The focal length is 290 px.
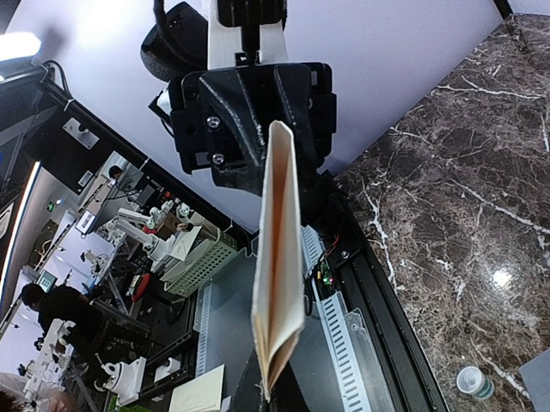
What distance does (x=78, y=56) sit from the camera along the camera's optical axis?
1.759ft

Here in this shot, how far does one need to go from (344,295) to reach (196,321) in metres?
0.49

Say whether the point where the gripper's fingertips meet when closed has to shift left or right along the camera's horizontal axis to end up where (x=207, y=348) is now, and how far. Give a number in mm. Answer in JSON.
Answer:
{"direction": "left", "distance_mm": 144}

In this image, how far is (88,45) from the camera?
1.731 ft

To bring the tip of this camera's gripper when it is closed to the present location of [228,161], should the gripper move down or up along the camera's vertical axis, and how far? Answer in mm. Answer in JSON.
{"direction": "up", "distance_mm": 77}

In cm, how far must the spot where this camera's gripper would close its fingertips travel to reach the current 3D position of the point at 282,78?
12.2

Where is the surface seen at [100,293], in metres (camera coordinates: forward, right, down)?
(3.054, -2.008, 1.053)

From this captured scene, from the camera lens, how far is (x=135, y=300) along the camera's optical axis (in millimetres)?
2578

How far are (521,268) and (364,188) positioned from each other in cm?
36.6

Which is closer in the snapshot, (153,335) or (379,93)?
(379,93)

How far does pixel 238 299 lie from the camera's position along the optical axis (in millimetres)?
684

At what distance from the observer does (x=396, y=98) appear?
2.086 ft

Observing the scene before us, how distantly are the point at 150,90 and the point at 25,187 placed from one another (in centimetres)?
469.6

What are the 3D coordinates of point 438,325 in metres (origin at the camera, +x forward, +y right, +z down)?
(0.304, 0.214, 0.149)

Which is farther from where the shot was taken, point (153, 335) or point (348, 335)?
point (153, 335)

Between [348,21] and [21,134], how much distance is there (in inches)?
187.71

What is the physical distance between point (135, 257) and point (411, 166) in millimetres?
3419

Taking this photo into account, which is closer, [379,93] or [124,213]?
[379,93]

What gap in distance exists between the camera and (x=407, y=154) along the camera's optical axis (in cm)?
54.3

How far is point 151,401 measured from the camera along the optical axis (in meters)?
0.68

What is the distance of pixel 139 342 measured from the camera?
8.174 feet

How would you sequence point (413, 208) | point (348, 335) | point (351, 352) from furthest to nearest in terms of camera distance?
point (413, 208)
point (348, 335)
point (351, 352)

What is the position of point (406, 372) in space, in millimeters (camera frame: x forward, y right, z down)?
(297, 172, 205)

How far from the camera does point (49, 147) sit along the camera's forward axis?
659 mm

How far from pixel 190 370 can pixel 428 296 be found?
1.903 feet

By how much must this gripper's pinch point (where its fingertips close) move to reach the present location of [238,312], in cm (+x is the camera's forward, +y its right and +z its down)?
(55.5, -6.6, 19.4)

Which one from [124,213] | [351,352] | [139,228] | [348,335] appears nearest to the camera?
[351,352]
